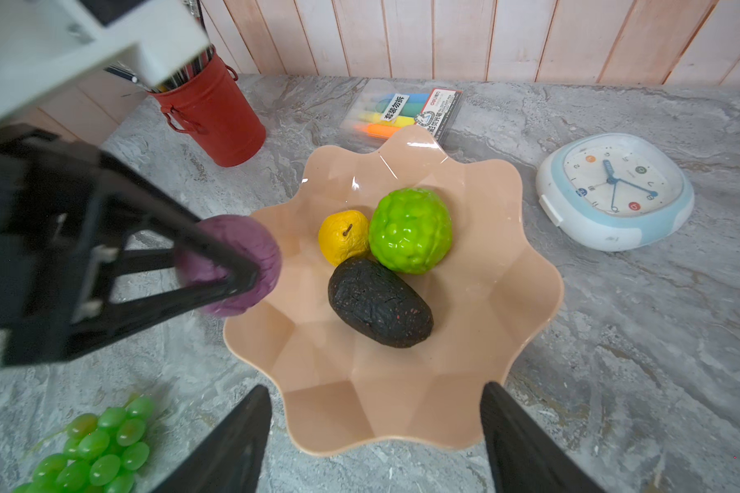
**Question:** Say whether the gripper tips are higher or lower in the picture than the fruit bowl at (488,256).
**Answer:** lower

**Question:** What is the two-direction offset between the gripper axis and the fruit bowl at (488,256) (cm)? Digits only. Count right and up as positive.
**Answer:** (9.8, -2.5)

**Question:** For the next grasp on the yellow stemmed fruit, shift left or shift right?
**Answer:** left

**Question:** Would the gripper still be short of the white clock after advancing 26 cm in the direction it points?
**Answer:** no

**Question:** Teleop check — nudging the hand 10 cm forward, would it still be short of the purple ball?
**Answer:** no

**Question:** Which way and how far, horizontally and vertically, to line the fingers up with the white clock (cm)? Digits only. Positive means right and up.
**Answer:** (20.6, 1.8)

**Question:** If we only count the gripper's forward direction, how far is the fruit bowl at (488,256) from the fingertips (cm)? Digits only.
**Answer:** 13.5

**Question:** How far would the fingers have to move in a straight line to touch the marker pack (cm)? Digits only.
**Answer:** 33.0

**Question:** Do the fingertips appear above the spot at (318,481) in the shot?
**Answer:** yes

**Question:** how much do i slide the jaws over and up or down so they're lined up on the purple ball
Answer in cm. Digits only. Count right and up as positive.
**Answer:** (-7.3, 2.0)

